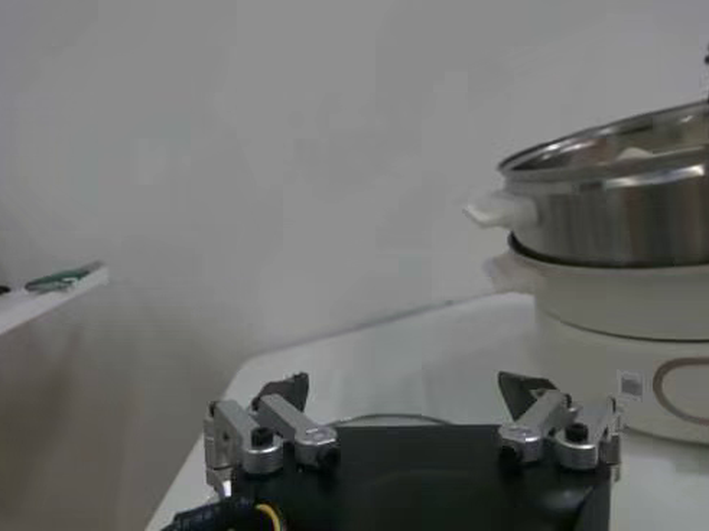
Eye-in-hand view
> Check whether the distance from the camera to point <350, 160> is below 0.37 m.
No.
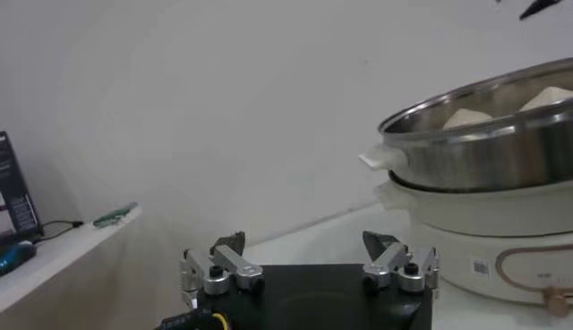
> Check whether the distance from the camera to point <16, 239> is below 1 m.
Yes.
